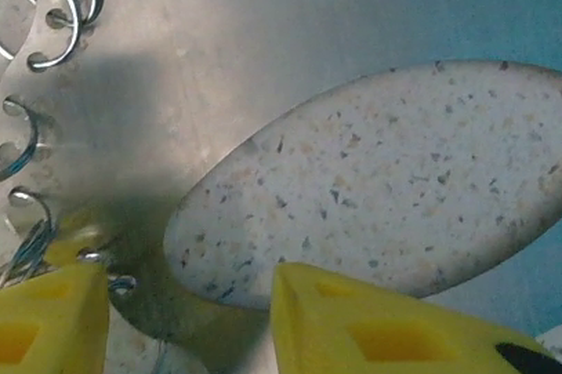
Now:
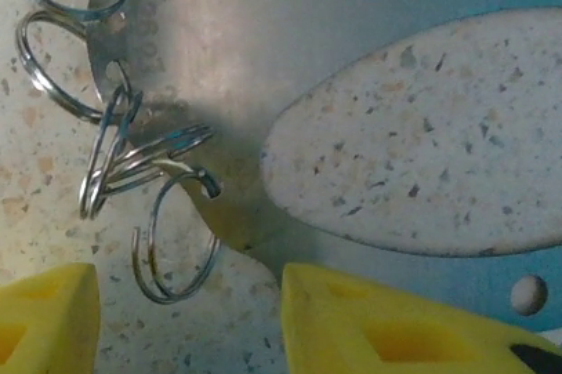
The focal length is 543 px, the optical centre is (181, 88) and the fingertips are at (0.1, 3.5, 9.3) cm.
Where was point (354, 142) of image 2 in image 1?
[214, 231]
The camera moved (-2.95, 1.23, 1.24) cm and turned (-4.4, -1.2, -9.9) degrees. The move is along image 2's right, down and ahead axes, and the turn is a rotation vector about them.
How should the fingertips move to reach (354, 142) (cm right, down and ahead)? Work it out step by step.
In image 1: (214, 231)
Lens distortion: small
Without the rotation = (214, 231) rotated by (4.4, 1.2, 9.9) degrees = (204, 192)
Shift in x = 204 − 354 = -150 px
Pixels from centre = 204 − 181 = 23 px
Depth = (focal length × move right − pixels from centre × move ahead) ÷ shift = (543 × (-2.95) − 23 × 1.24) ÷ (-150) = (-1601.85 − 28.52) ÷ (-150) = -1630.37 ÷ (-150) = 10.9 cm
Right of the camera = (x − centre x) × depth ÷ focal length = (354 − 181) × 10.9 ÷ 543 = 3.5 cm
Down from the camera = (y − centre y) × depth ÷ focal length = (142 − 88) × 10.9 ÷ 543 = 1.1 cm
Offset = (right, down, depth) − fingertips = (3.5, 1.1, 10.9) − (0.1, 3.5, 9.3) = (3.4, -2.4, 1.6) cm
Between the fingers? no
